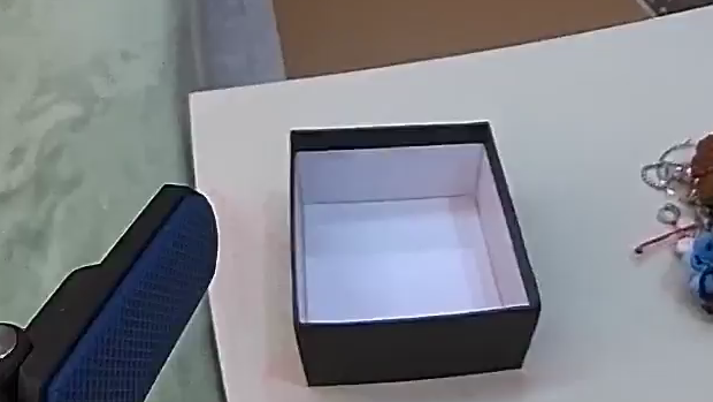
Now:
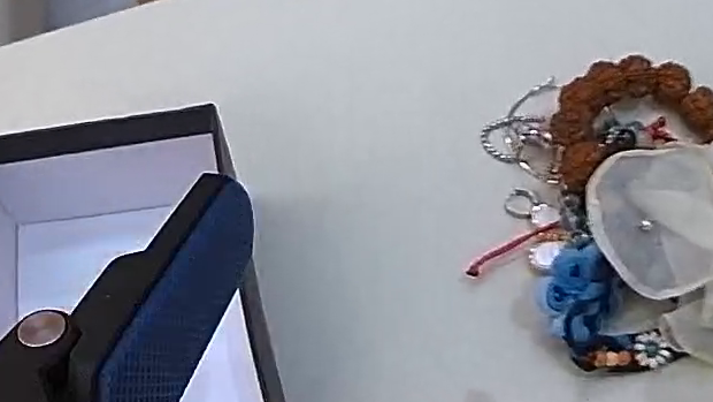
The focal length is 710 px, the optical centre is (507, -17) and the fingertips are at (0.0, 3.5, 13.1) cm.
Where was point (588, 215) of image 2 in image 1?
out of view
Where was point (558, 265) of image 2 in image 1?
[697, 244]
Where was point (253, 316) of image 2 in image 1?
[520, 245]
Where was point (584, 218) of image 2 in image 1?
out of view
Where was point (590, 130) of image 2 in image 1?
out of view
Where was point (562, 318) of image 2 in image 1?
[699, 277]
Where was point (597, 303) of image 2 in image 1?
out of view
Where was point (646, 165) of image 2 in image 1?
out of view
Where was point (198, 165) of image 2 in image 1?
[471, 167]
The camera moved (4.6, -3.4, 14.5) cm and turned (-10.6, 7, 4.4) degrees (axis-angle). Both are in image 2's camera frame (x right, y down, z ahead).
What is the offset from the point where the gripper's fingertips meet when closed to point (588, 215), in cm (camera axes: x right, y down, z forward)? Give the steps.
Match in image 1: out of view, so can't triangulate
Estimated depth ≈ 26.0 cm
Right of the camera ≈ 3.1 cm
Down from the camera ≈ 8.9 cm
From the fingertips = (right, down, depth) - fingertips = (3.1, 8.9, 26.0) - (0.0, 3.5, 13.1) = (3.1, 5.4, 12.9) cm
Would the fingertips close on that exact spot? no
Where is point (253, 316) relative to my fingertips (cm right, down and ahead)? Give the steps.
Match in image 1: (520, 245)
Lens distortion: too large to triangulate
Estimated depth ≈ 17.7 cm
Right of the camera ≈ -7.2 cm
Down from the camera ≈ 9.5 cm
From the fingertips = (right, down, depth) - fingertips = (-7.2, 9.5, 17.7) - (0.0, 3.5, 13.1) = (-7.2, 6.0, 4.6) cm
Would the fingertips close on that exact spot? no
